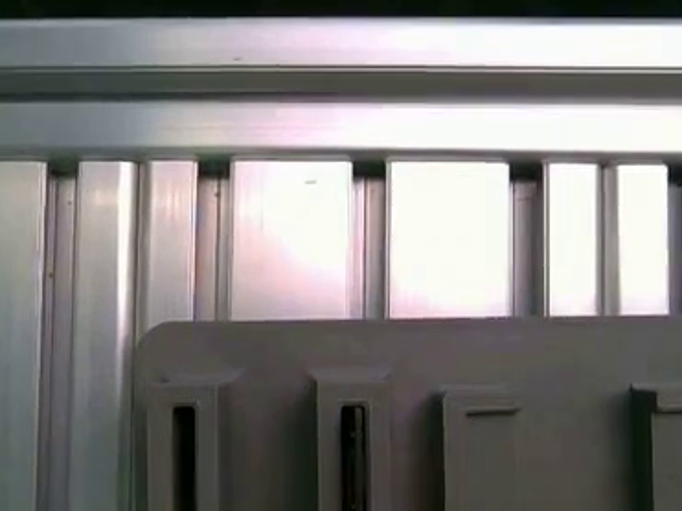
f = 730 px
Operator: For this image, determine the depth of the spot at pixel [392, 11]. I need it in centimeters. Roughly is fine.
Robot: That's 105 cm.
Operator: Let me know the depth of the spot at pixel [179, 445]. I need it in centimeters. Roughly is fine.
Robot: It's about 16 cm away.
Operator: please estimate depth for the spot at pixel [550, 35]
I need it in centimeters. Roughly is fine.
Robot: Roughly 19 cm.
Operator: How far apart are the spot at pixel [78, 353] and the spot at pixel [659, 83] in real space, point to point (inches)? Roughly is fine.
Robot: Around 6 in, point to point.
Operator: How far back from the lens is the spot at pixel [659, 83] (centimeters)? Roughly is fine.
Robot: Depth: 20 cm.
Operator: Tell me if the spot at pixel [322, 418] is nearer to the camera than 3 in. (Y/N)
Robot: N.
